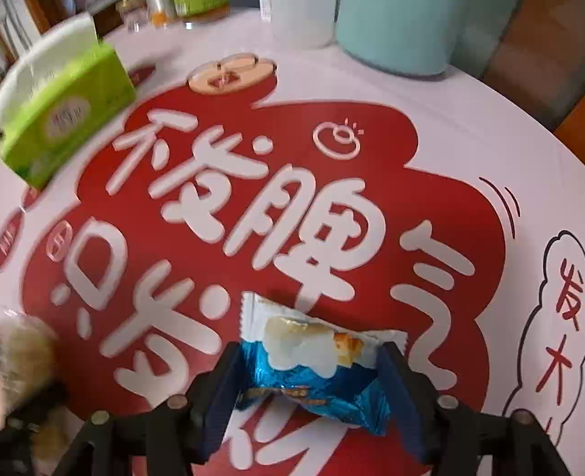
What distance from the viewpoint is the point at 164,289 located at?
0.138 meters

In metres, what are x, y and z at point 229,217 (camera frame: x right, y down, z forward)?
(-0.036, -0.012, 0.154)

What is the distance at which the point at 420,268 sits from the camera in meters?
0.139

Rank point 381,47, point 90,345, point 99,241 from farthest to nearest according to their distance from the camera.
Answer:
point 381,47
point 99,241
point 90,345

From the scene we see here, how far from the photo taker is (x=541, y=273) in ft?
0.444

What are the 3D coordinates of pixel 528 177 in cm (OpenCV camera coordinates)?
(19.8, -6.0, 16.9)

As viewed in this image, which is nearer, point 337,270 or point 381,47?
point 337,270

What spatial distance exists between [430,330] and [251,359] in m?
0.091

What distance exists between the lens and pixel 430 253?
0.143 meters

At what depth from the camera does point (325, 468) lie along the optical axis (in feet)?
0.324

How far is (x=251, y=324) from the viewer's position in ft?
0.375

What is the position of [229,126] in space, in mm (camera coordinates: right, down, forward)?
(-46, -80, 185)

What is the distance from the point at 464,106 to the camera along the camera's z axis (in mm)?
201

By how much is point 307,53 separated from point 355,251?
0.208m

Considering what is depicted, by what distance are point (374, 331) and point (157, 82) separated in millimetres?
284

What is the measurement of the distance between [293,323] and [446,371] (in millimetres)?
87

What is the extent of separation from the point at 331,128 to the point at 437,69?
0.137 m

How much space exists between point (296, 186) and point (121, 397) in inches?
6.25

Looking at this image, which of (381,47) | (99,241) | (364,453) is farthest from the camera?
(381,47)

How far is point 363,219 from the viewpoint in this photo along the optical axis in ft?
0.497

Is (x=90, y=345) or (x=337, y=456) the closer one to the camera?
(x=337, y=456)

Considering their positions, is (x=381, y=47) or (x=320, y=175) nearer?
(x=320, y=175)

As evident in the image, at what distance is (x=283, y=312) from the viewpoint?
0.112m
